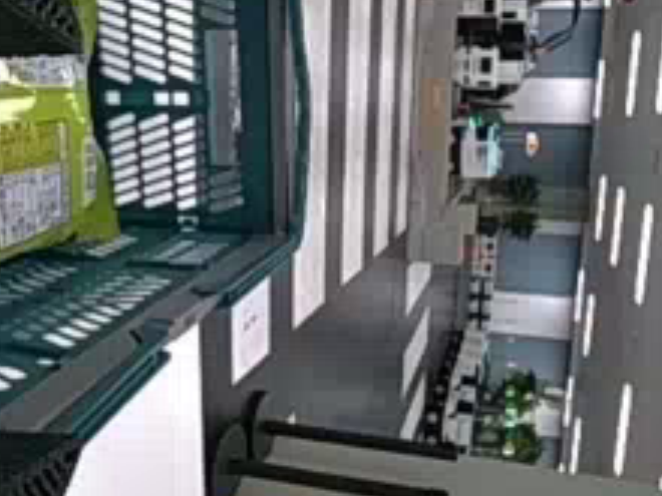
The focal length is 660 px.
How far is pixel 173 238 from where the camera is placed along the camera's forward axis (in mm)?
436

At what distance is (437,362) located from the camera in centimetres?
1069.2

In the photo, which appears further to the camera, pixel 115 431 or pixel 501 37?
pixel 501 37

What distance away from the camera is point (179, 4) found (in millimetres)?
421

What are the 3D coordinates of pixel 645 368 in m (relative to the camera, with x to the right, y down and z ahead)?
(3.613, 1.386, 7.515)

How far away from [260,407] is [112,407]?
276.7 cm

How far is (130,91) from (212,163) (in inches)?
3.00

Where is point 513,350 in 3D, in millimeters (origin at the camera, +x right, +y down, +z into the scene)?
(3819, 2152, 13758)

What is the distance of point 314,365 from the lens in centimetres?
379.9

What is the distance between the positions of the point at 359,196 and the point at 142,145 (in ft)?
13.228

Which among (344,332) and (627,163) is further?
(627,163)

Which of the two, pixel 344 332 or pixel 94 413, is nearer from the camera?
pixel 94 413

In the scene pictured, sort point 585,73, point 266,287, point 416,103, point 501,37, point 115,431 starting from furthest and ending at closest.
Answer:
point 585,73 > point 501,37 > point 416,103 > point 266,287 > point 115,431

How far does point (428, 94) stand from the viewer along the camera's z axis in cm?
683.0

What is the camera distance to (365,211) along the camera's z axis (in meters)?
4.709

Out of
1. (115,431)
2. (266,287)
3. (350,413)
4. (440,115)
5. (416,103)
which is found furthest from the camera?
(440,115)

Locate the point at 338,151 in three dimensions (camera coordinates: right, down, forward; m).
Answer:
(0.043, -0.572, 3.874)

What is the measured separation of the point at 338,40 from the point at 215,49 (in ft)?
11.231

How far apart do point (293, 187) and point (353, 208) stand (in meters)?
3.933

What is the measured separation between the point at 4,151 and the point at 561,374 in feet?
46.668

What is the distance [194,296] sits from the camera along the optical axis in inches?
12.94

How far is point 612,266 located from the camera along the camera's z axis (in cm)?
1033.4

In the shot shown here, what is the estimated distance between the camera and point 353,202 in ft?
14.297
